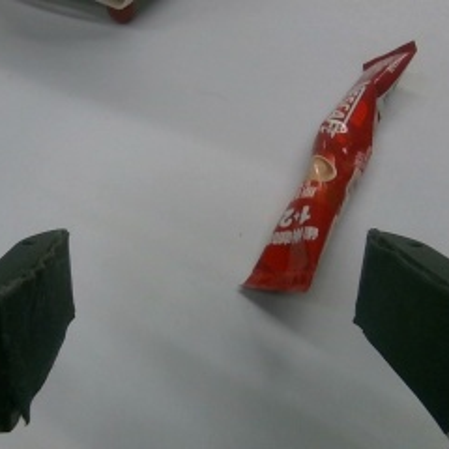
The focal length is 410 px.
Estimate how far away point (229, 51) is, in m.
0.23
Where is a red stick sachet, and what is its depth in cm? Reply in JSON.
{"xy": [283, 272], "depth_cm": 13.5}
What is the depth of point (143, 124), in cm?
19.5
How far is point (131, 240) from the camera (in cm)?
15.7
